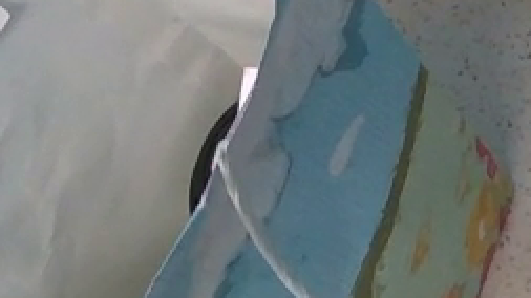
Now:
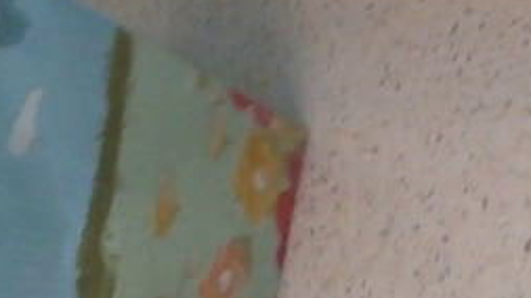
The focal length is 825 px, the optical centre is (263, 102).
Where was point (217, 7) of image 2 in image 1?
out of view
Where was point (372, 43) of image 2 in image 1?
[455, 38]
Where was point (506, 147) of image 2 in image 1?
out of view
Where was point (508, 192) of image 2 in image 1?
out of view
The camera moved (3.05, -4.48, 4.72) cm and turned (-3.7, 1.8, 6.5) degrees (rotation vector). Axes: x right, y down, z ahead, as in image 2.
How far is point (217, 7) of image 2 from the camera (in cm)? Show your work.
In image 1: out of view, so can't triangulate
Depth: about 44.6 cm
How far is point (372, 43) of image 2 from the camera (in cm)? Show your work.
In image 1: (455, 38)
Lens distortion: small
With the camera's turn undone = (455, 38) rotated by (3.7, -1.8, -6.5) degrees = (418, -35)
Shift in y = -35 - 43 = -78 px
Pixels from centre = -35 - 102 = -137 px
Depth = (focal length * move down - pixels from centre * move ahead) / shift = (825 * (-4.48) - (-137) * 4.72) / (-78) = (-3696 - (-646.64)) / (-78) = -3049.36 / (-78) = 39.1 cm
